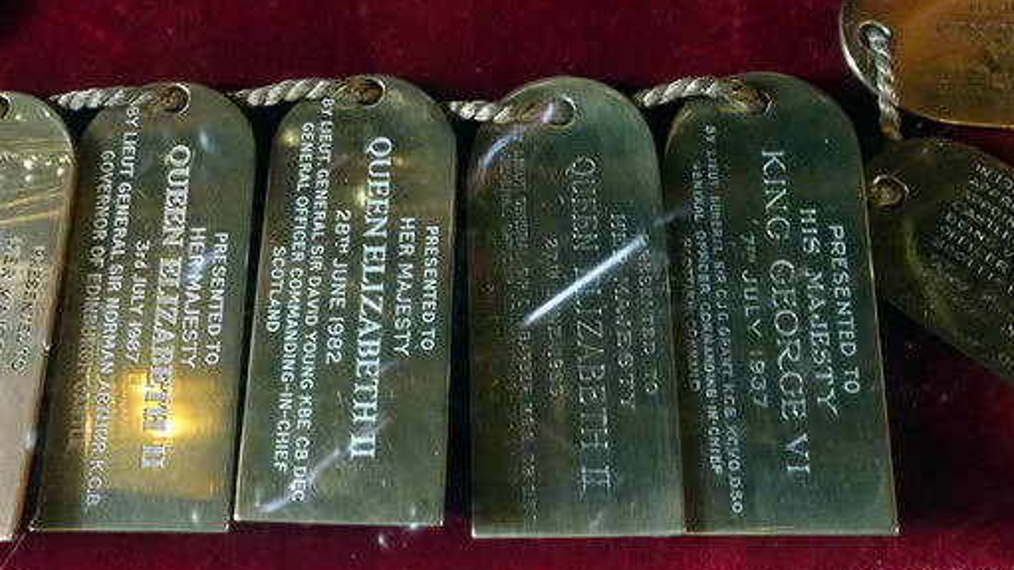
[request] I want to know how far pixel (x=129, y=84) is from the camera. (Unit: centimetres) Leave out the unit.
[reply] 47
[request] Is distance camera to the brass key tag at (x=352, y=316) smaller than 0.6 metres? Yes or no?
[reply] Yes
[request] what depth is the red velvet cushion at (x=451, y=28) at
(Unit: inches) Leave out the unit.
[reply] 19
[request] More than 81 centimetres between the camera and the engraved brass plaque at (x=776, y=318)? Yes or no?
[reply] No
